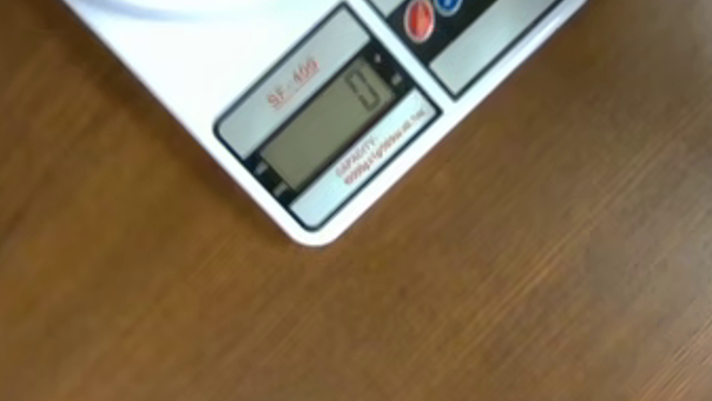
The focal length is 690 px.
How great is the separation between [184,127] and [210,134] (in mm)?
11

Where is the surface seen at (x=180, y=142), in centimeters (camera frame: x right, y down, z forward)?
(-7.0, -2.3, 27.0)

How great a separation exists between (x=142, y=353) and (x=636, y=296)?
0.202 meters

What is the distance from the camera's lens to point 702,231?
28.5 centimetres

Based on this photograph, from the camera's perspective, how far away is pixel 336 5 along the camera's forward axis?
25.1 centimetres

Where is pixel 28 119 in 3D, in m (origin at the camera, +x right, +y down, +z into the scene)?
(-0.131, -0.032, 0.266)

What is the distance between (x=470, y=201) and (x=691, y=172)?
0.091 m

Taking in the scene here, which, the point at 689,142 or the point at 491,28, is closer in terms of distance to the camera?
the point at 491,28

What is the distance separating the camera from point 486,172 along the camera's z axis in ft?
0.913

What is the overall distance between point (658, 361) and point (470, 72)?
142mm

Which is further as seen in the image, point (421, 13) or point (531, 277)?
point (531, 277)

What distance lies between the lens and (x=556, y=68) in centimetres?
27.9

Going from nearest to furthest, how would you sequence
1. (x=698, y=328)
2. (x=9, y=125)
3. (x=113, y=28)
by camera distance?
(x=113, y=28) → (x=9, y=125) → (x=698, y=328)

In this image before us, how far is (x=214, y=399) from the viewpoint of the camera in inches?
10.79

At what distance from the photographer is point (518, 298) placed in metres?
0.281

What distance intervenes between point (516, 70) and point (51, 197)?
0.192 metres

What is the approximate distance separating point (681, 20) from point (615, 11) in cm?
2.7

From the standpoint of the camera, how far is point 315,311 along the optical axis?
0.904 feet

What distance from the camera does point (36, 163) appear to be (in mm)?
267

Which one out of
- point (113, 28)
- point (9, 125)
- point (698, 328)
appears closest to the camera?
point (113, 28)

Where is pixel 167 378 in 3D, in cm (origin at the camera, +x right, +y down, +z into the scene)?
(-7.6, 7.2, 27.3)

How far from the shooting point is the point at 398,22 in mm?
255

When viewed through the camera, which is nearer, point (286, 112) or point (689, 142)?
point (286, 112)
